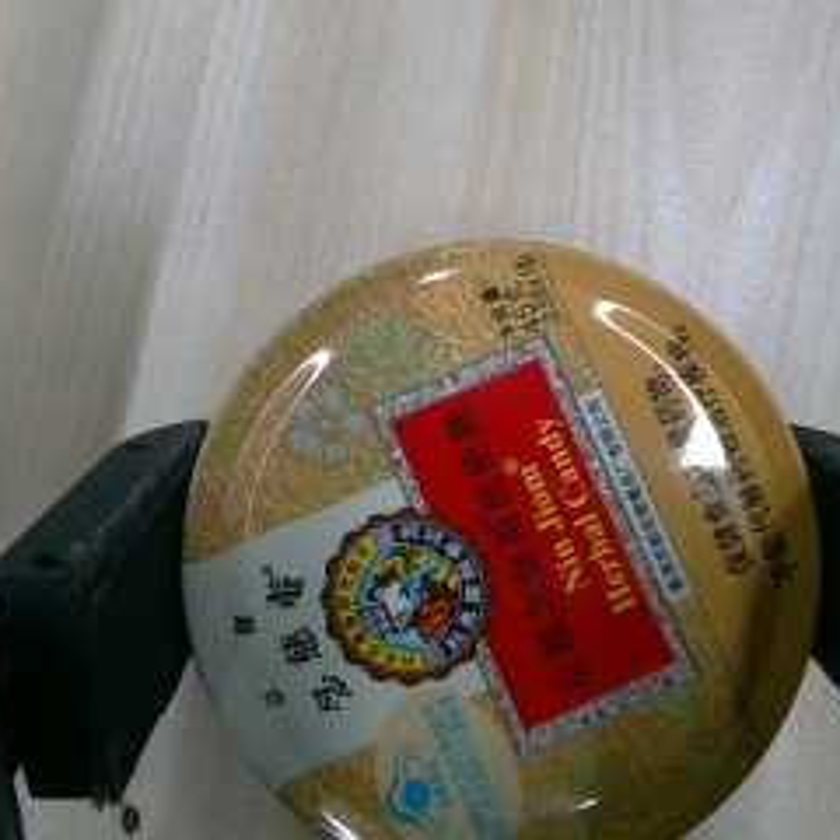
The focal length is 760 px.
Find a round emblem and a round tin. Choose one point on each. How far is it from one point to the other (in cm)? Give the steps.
Round emblem: pixel (407, 596), depth: about 7.2 cm
Round tin: pixel (498, 568), depth: about 7.2 cm
Gap across the image: about 0.9 cm
Depth gap = 7.2 - 7.2 = 0.0 cm
Total distance = sqrt(gap across the image^2 + depth gap^2) = sqrt(0.9^2 + 0.0^2) = 0.9 cm
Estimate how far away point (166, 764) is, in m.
0.10
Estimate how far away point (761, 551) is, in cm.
7.3
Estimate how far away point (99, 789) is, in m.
0.07
